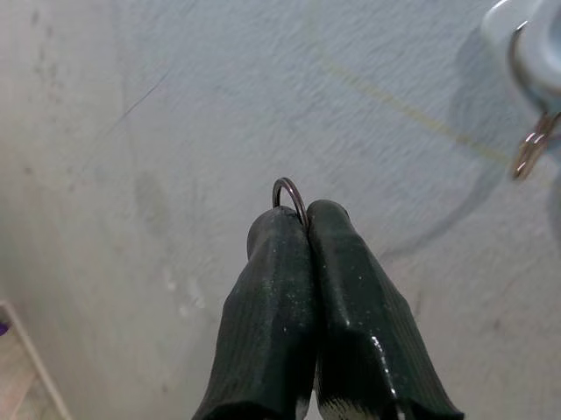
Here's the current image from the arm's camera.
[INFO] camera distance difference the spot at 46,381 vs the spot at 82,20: 98.7 centimetres
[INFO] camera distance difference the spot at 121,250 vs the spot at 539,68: 25.9 centimetres
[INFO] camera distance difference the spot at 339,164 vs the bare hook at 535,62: 5.4 centimetres
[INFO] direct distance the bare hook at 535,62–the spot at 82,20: 29.7 centimetres
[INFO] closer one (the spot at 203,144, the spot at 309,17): the spot at 309,17
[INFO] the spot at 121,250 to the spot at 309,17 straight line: 29.4 centimetres
